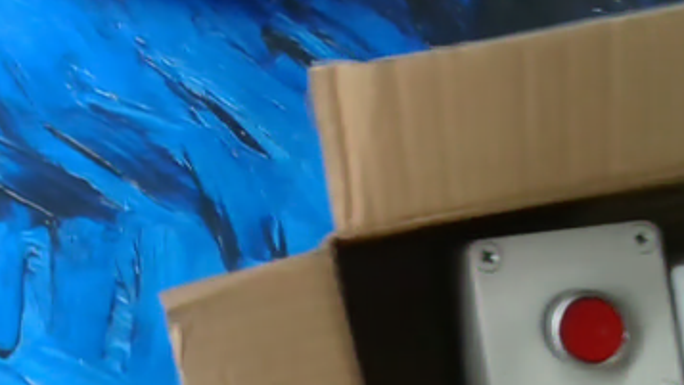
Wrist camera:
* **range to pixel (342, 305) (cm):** 28.1
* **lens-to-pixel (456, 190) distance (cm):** 27.9
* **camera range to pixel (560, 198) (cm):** 28.6
